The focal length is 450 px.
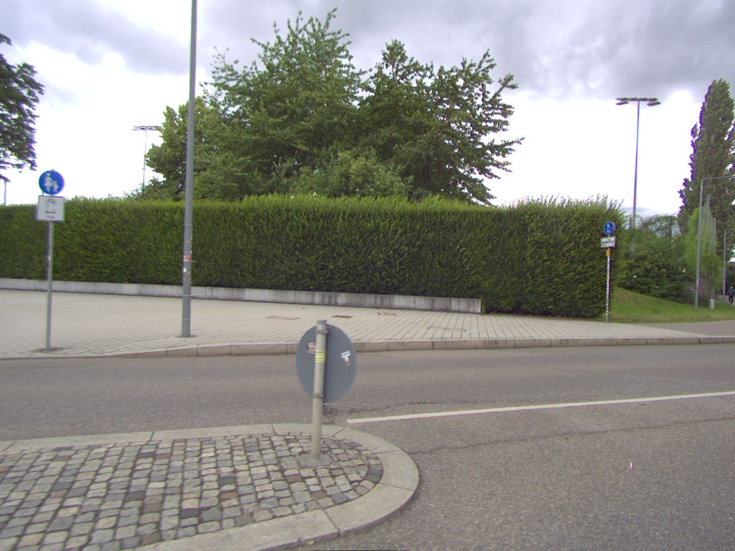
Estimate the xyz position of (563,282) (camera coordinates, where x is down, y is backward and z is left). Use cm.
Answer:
(22, -1581, -679)

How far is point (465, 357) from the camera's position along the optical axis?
27.2ft

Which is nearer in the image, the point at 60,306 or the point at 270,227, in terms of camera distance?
the point at 60,306

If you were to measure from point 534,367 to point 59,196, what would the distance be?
847 cm

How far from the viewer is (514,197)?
16079 millimetres

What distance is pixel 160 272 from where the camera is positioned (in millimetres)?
18954

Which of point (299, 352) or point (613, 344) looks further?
point (613, 344)

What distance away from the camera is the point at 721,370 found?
7895 millimetres

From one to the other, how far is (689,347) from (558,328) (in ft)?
9.09

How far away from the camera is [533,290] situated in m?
16.0

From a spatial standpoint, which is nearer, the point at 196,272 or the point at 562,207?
the point at 562,207

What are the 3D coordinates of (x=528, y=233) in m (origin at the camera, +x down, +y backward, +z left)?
(-1.38, -15.81, -5.60)

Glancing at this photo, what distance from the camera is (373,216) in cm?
1704

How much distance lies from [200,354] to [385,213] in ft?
34.0

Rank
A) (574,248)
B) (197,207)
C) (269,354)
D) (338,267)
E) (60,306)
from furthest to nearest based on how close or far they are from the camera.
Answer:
1. (197,207)
2. (338,267)
3. (574,248)
4. (60,306)
5. (269,354)

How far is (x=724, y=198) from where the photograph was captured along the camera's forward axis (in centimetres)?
6331

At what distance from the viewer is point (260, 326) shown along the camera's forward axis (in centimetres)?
1011

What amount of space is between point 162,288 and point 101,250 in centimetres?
340

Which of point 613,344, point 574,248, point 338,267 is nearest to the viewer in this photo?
point 613,344

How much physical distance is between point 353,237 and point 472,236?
171 inches

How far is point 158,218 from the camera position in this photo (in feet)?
61.8

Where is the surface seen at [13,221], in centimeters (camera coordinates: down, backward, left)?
(-234, -2018, 1602)

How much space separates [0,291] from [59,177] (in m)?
13.2
